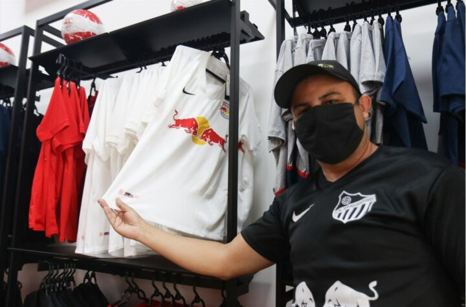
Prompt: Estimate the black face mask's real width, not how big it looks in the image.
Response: Just about 15.1 centimetres.

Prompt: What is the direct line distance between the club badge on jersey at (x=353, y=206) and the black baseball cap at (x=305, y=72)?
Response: approx 33.3 centimetres

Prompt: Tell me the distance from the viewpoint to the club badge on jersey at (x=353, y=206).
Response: I'd say 100.1 centimetres.

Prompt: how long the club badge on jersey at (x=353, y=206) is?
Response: Somewhere around 9.7 centimetres.

